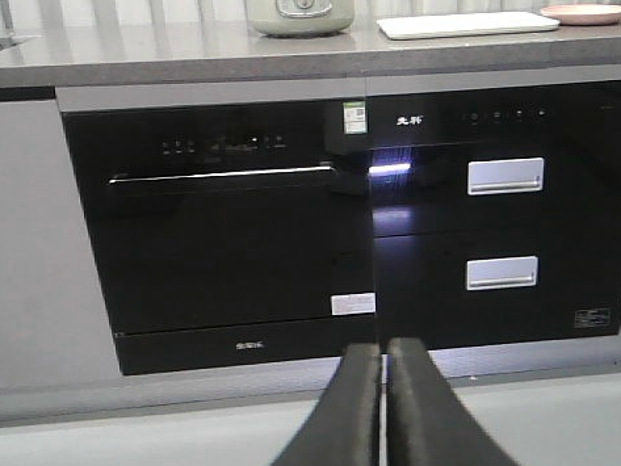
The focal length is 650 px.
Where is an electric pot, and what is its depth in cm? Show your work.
Position in the image: (296, 0)
Edge pixels: (246, 1), (352, 1)
Apparent size = 352 - 246 = 106 px
Physical size ~ 23.3 cm
Distance from the camera = focal length * physical size / apparent size = 650 * 23.3 / 106 = 142.9 cm
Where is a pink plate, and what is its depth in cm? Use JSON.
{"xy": [570, 13], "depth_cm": 144.5}
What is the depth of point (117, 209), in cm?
132.0
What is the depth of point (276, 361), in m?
1.520
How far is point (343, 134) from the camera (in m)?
1.317
